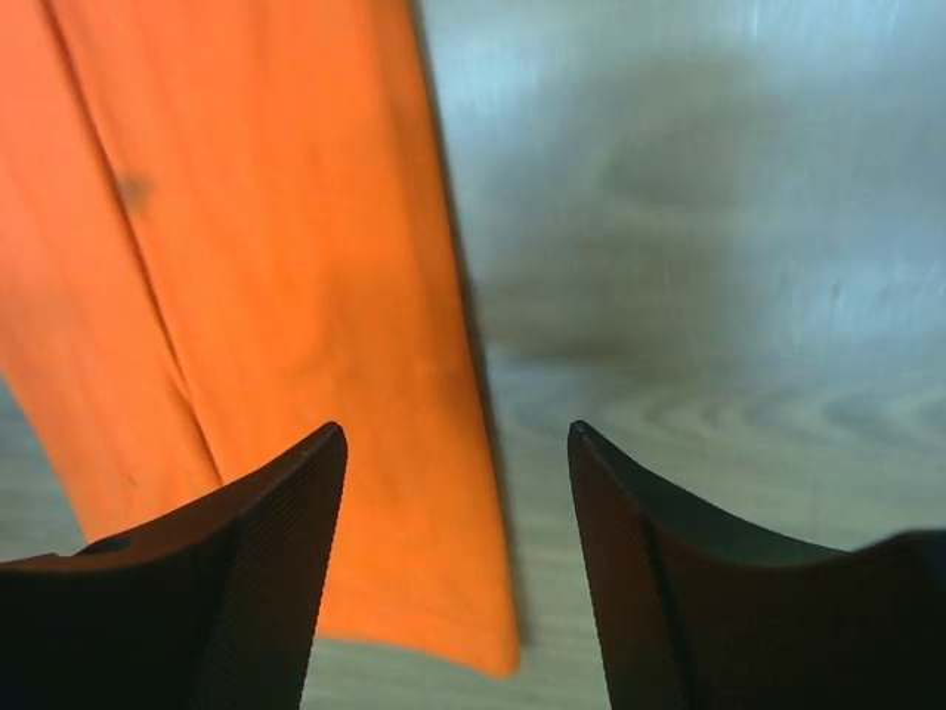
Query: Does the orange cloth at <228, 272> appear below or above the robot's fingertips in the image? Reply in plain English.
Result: In the image, the orange cloth at <228, 272> is above the robot's fingertips.
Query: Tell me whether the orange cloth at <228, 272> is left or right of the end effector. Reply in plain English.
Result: Relative to the gripper, the orange cloth at <228, 272> is on the left.
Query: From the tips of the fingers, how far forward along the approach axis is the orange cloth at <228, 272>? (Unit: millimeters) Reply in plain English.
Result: Moving straight along its axis, the tool tip reaches the level of the orange cloth at <228, 272> after 68 millimeters.
